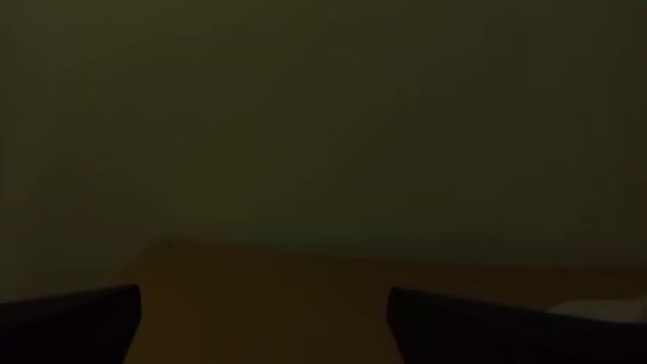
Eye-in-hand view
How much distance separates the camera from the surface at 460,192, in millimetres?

580

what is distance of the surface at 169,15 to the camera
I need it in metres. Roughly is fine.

0.53

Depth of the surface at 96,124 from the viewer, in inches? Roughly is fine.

22

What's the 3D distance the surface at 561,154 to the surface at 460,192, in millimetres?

180

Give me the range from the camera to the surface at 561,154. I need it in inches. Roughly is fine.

22

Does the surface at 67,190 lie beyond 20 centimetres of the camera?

Yes.

